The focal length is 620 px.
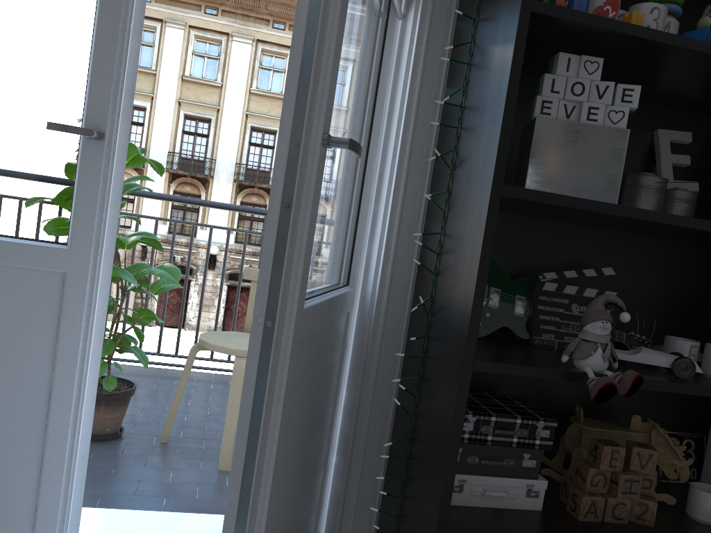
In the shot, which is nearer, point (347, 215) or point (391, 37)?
point (347, 215)

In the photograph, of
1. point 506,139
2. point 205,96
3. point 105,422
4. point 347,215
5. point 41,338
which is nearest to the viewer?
point 506,139

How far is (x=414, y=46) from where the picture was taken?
1360 millimetres

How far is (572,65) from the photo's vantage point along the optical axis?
111cm

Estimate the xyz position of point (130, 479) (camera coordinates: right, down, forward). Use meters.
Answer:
(-0.76, 0.70, 2.06)

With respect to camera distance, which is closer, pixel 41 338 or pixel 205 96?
pixel 41 338

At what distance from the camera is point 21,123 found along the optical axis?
4.49 feet

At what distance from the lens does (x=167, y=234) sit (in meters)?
22.9

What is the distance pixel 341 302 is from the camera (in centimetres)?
133

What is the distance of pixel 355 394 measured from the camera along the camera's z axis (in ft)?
4.67

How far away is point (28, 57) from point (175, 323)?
22.8m

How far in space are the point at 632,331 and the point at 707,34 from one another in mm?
672

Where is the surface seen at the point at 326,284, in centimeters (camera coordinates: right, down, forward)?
(-6, 2, 121)

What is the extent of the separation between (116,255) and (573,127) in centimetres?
184

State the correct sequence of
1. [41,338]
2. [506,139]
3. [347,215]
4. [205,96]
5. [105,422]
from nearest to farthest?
[506,139] < [347,215] < [41,338] < [105,422] < [205,96]

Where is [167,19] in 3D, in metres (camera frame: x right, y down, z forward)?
(-6.74, -9.06, 22.09)

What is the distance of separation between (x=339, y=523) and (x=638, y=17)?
3.99 ft

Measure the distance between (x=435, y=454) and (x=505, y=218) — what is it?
0.57m

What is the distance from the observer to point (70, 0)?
1.37m

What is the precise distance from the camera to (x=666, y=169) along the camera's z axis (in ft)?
4.63

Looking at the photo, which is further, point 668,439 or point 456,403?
point 668,439

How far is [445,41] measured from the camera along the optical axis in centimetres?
136

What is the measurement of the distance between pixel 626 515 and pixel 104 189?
131cm
